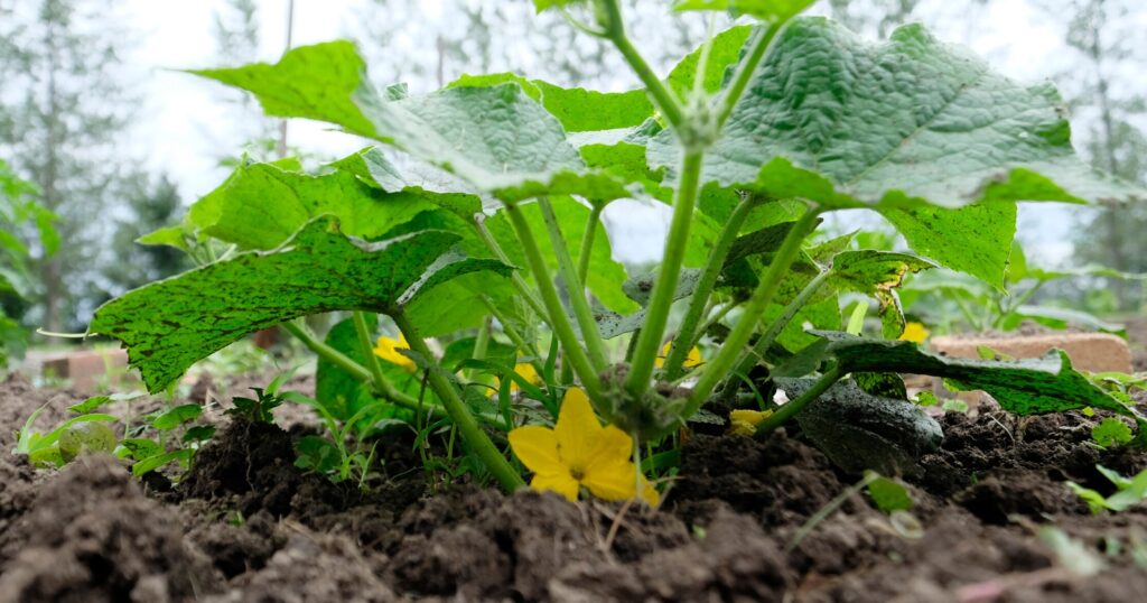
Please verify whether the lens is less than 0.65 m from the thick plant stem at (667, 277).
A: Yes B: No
A: Yes

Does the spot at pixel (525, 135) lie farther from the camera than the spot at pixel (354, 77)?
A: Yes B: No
A: Yes

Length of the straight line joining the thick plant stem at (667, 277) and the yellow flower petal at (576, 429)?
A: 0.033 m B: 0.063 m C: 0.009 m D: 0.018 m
B: 0.063 m

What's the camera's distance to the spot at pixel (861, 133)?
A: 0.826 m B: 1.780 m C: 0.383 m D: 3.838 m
C: 0.383 m

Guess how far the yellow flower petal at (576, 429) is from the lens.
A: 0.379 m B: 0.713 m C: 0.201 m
A: 0.379 m

